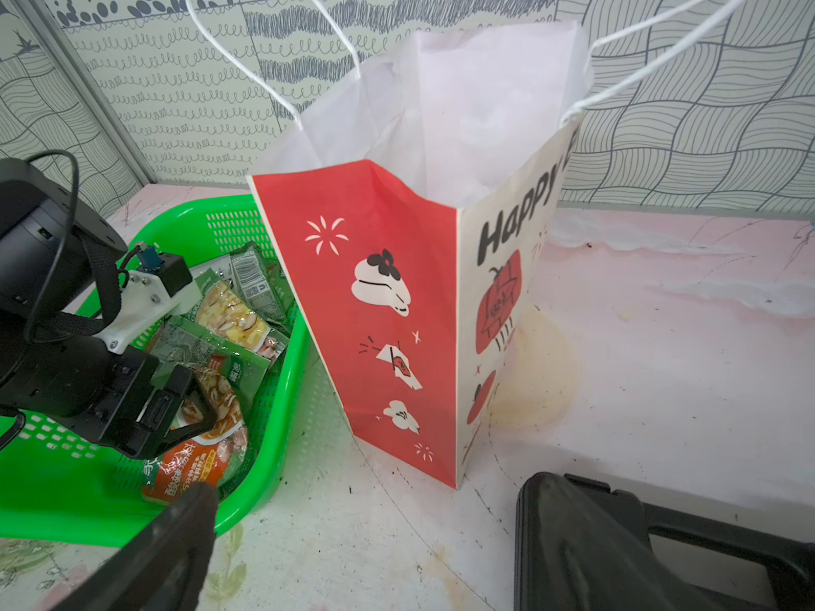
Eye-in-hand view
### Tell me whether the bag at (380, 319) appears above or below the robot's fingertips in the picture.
Above.

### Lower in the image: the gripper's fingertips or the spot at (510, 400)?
The gripper's fingertips.

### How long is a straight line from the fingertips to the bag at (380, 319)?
About 120 mm.

